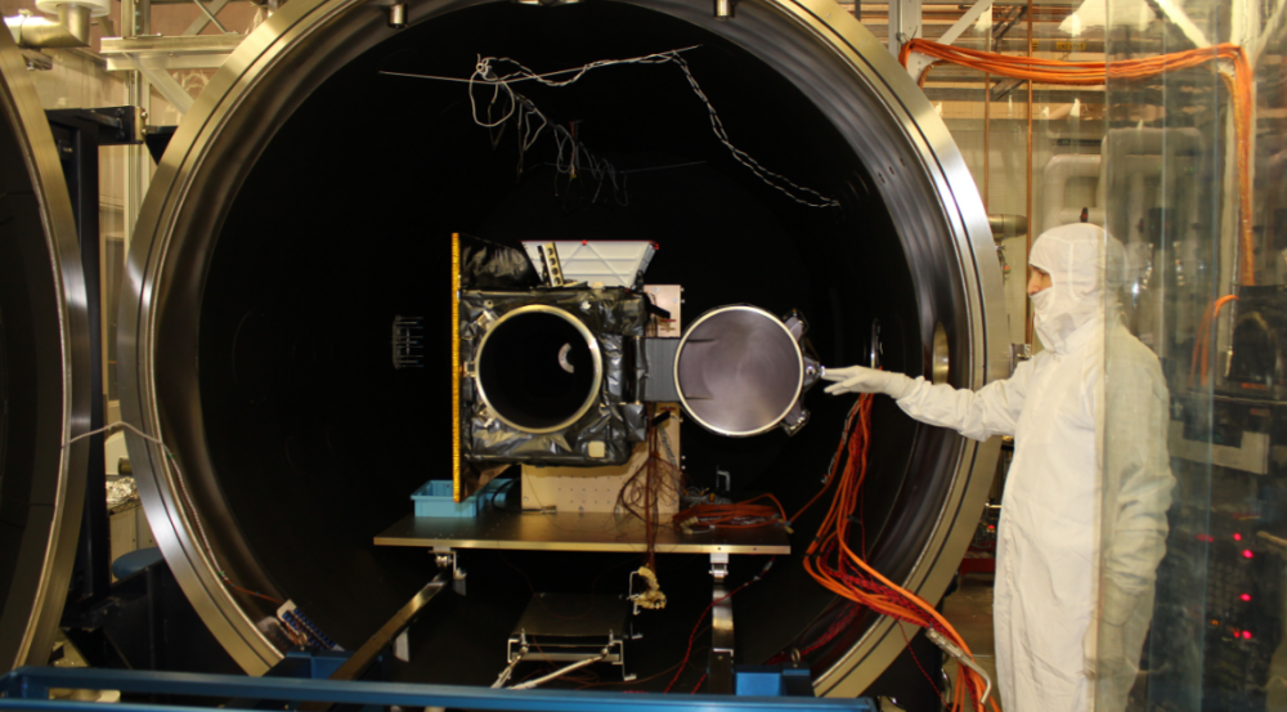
longest extent of the blue plastic bin: 0.40 m
longest extent of the white glove located at (866, 381): 0.28 m
breadth of the round metal cover: 0.42 m
nearer item, the blue plastic bin vs the white glove located at (866, 381): the white glove
